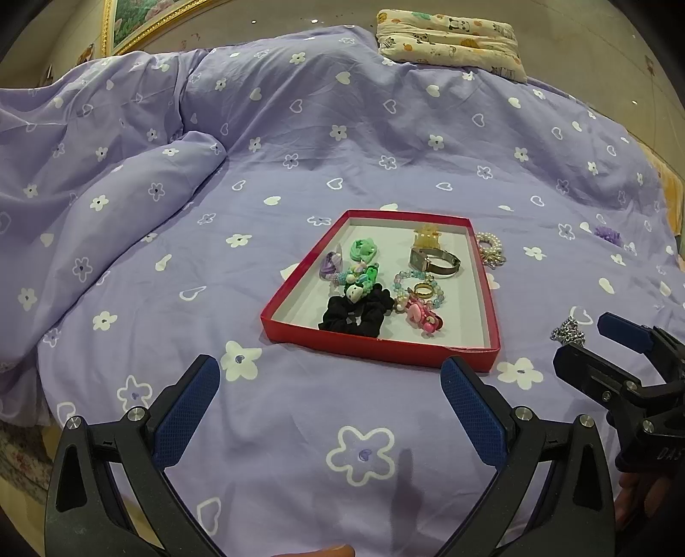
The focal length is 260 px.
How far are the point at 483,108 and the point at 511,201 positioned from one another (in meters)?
0.284

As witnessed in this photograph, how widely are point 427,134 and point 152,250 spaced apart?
0.659m

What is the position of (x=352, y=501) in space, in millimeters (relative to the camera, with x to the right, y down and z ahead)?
(13, 128, 116)

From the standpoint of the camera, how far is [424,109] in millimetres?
529

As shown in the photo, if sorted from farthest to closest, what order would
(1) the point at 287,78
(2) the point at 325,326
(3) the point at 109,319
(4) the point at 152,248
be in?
(1) the point at 287,78 > (4) the point at 152,248 > (3) the point at 109,319 > (2) the point at 325,326

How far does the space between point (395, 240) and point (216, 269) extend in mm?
273

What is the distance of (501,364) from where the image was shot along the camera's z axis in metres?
0.183

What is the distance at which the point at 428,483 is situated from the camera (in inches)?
4.49

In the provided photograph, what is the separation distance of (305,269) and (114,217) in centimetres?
41.6

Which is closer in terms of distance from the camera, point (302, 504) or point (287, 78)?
point (302, 504)

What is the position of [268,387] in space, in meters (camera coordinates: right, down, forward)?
(-0.051, 0.086, 0.202)

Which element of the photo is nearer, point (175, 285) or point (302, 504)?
point (302, 504)

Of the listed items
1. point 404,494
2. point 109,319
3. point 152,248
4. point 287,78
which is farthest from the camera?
point 287,78

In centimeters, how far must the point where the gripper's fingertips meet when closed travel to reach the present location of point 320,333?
8.7

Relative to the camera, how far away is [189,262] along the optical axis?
381mm

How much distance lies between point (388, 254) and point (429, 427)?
0.848 feet

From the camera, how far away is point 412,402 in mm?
166

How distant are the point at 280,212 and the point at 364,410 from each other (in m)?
0.412

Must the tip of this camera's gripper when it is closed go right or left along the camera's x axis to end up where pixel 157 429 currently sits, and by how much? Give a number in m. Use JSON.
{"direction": "left", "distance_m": 0.052}

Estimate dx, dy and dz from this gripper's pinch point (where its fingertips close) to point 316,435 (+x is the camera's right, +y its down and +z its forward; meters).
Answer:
(-0.009, 0.066, 0.024)

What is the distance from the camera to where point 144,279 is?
0.348 meters

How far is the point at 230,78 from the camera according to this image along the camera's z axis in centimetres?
55.6

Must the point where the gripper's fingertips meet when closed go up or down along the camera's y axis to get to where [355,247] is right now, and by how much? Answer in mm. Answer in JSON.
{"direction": "up", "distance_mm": 85}

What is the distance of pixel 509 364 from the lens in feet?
0.592

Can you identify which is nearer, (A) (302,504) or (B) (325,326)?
(A) (302,504)

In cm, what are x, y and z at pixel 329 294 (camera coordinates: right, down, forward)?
(-0.1, 1.4, 29.9)

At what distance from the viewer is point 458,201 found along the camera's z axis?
1.533 feet
